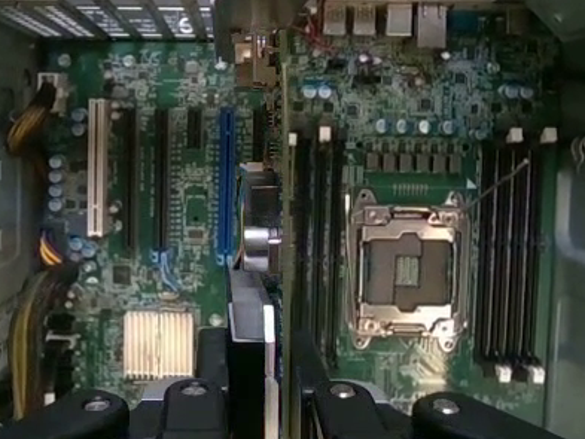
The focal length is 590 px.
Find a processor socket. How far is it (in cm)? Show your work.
Pixel: (407, 250)
Edge pixels: (405, 334), (409, 207)
Size in the image = √((409 − 405)² + (334 − 207)²) = 127 px
Actual size ≈ 8.1 cm
Depth = focal length × actual size ÷ size in the image = 590 × 8.1 ÷ 127 = 37.6 cm
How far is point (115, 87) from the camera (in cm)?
37.2
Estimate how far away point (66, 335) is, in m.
0.380
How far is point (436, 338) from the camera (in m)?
0.372
